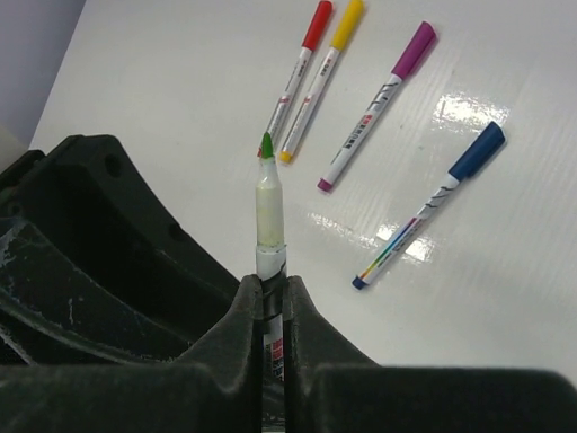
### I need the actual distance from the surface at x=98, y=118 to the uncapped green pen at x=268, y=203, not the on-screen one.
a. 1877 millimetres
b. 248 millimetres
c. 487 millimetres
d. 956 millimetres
c

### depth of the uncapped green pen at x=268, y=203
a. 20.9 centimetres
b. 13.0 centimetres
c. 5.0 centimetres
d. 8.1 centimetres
b

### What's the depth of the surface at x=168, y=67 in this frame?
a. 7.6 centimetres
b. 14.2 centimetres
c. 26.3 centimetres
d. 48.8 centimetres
d

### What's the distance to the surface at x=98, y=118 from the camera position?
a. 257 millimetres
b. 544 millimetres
b

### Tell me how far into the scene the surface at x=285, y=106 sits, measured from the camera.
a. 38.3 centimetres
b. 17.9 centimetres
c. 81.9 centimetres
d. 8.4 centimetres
a

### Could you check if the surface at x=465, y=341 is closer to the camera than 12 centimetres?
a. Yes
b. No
b

